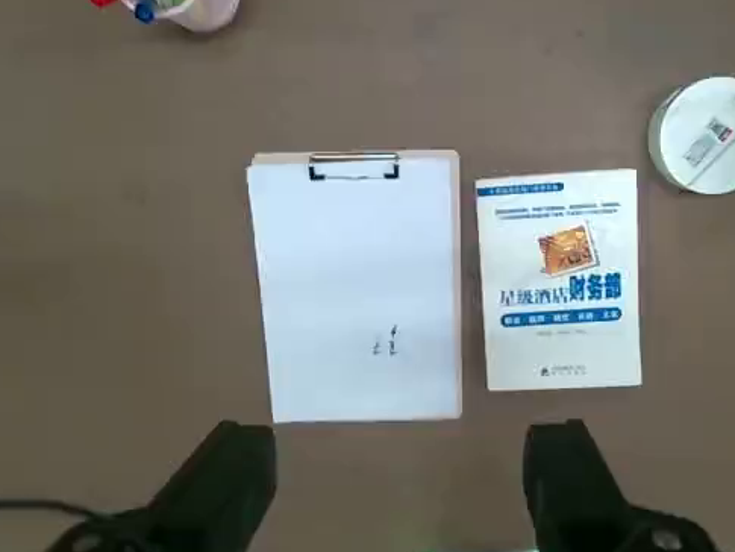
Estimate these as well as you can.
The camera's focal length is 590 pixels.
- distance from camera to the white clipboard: 653 millimeters
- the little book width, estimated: 169 millimeters
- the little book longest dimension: 246 millimeters
